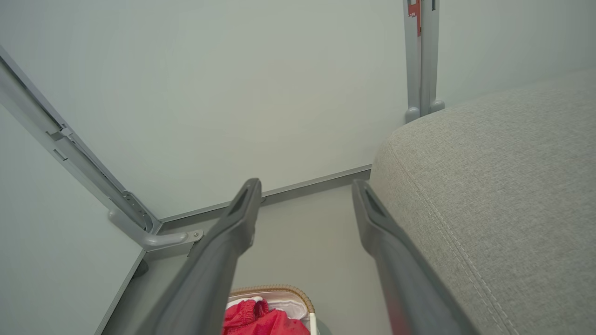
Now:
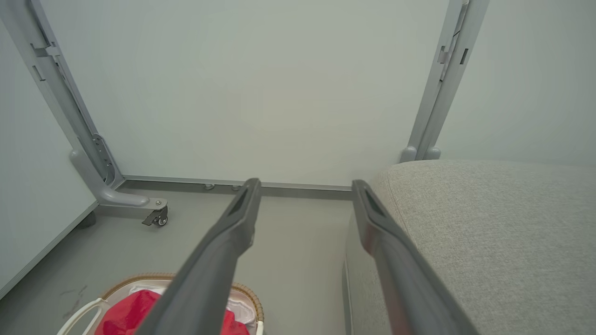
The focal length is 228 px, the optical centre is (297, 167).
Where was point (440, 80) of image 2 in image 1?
[418, 33]
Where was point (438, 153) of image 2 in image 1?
[442, 104]
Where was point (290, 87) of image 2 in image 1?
[277, 91]
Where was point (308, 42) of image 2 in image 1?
[279, 44]
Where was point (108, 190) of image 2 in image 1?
[150, 236]
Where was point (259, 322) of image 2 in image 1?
[310, 313]
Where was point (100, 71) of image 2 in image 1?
[110, 135]
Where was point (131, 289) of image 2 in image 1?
hidden
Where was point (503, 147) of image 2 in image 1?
[507, 76]
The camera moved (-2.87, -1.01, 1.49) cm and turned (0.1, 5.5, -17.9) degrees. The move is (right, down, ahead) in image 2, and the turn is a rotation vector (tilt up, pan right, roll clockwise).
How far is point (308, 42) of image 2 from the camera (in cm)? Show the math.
Same point in image 1: (279, 44)
Lens distortion: small
Without the rotation = (279, 44) rotated by (-0.1, -5.5, 17.9) degrees = (296, 41)
Disparity in x = 296 − 308 = -12 px
Pixels from centre = 296 − 297 = -1 px
Depth = (focal length × move right − pixels from centre × move ahead) ÷ disparity = (228 × (-2.87) − (-1) × 1.49) ÷ (-12) = (-654.36 − (-1.49)) ÷ (-12) = -652.87 ÷ (-12) = 54.4 cm
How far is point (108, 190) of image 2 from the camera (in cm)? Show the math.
Same point in image 1: (150, 236)
Lens distortion: small
Without the rotation = (150, 236) rotated by (-0.1, -5.5, 17.9) degrees = (101, 186)
Disparity in x = 101 − 108 = -7 px, too small to triangulate
Estimated depth ≈ 67.5 cm
